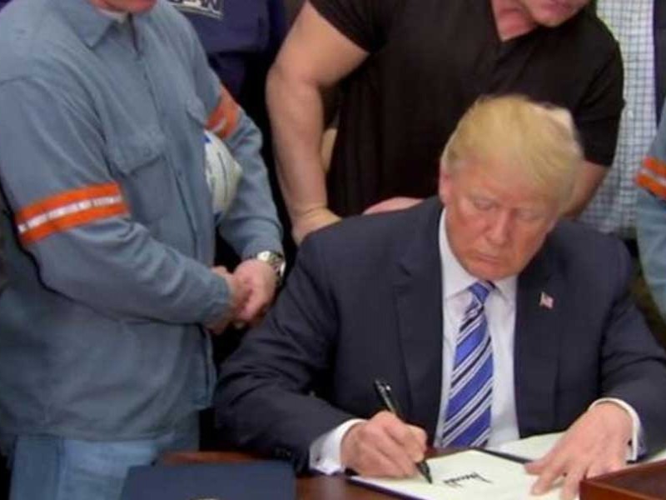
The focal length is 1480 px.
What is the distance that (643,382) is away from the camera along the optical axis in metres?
2.46

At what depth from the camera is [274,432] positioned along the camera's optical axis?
231cm

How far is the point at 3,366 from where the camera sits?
2.45 m

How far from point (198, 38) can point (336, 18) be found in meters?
0.33

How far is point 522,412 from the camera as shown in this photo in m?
2.47

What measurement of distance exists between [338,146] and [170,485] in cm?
129

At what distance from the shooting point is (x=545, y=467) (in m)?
2.19

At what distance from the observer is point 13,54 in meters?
2.31

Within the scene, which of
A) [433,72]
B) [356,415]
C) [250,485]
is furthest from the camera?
[433,72]

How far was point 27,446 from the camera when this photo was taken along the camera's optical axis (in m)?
2.46

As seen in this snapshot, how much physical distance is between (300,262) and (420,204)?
0.25 metres

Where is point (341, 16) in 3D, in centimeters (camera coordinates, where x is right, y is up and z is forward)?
(2, 48, 306)

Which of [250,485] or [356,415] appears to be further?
[356,415]

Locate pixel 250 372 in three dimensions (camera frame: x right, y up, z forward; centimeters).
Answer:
(-14, -20, 243)

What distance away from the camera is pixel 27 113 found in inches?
90.3

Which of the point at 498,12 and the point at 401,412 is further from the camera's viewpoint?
the point at 498,12

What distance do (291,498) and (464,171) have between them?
66 cm

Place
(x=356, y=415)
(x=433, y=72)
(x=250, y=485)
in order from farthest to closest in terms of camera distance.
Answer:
1. (x=433, y=72)
2. (x=356, y=415)
3. (x=250, y=485)

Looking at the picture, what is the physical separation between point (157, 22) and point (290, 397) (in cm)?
74

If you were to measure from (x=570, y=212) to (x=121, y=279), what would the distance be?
1.13 meters

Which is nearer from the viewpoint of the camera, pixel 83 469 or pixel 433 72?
pixel 83 469

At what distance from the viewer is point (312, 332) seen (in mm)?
2483

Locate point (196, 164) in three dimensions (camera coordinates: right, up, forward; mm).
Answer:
(-240, 149, 2589)
